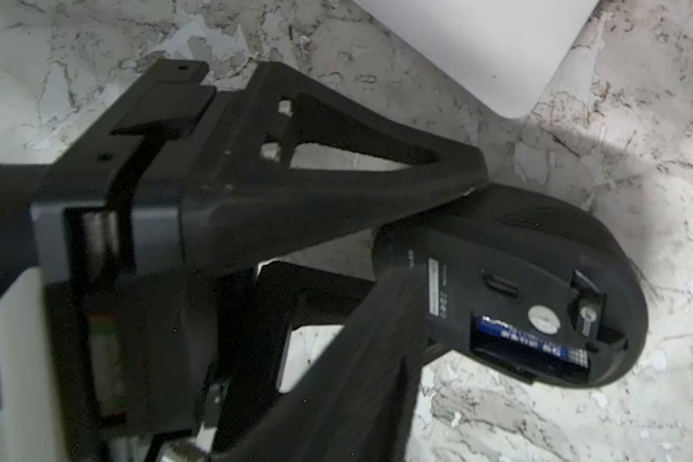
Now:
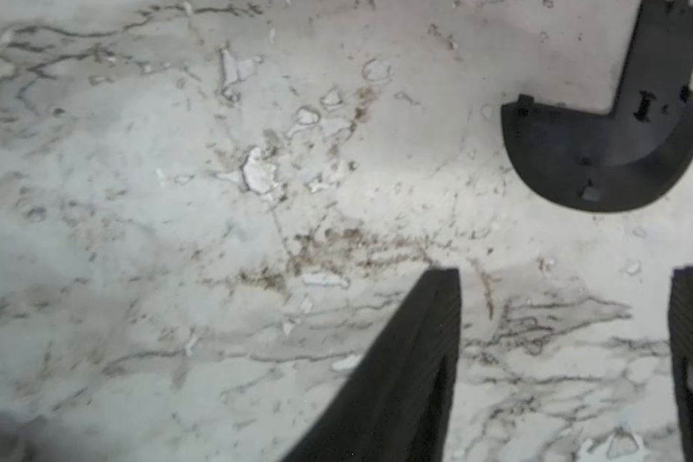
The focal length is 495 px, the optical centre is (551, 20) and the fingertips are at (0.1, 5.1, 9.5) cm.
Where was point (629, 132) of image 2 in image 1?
out of view
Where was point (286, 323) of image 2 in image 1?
out of view
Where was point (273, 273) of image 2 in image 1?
out of view
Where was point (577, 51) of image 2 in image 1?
out of view
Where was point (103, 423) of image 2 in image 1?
[640, 207]
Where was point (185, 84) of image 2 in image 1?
out of view
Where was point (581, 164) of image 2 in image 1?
out of view
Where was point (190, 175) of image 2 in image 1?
out of view
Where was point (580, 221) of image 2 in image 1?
out of view
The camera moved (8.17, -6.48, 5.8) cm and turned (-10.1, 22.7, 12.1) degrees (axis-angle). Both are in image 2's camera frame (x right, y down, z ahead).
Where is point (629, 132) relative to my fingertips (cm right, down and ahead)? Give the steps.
In image 1: out of view, so can't triangulate
Depth ≈ 13.0 cm
Right of the camera ≈ 2.0 cm
Down from the camera ≈ 2.7 cm
From the fingertips = (right, down, depth) − fingertips = (2.0, 2.7, 13.0) − (0.1, 5.1, 9.5) = (1.9, -2.4, 3.5) cm
If I closed now, would that point be between the fingertips? no
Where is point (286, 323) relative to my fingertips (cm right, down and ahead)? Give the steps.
In image 1: out of view, so can't triangulate
Depth ≈ 12.7 cm
Right of the camera ≈ -6.8 cm
Down from the camera ≈ 7.3 cm
From the fingertips = (right, down, depth) − fingertips = (-6.8, 7.3, 12.7) − (0.1, 5.1, 9.5) = (-6.9, 2.2, 3.2) cm
If I closed now, would that point be between the fingertips? no
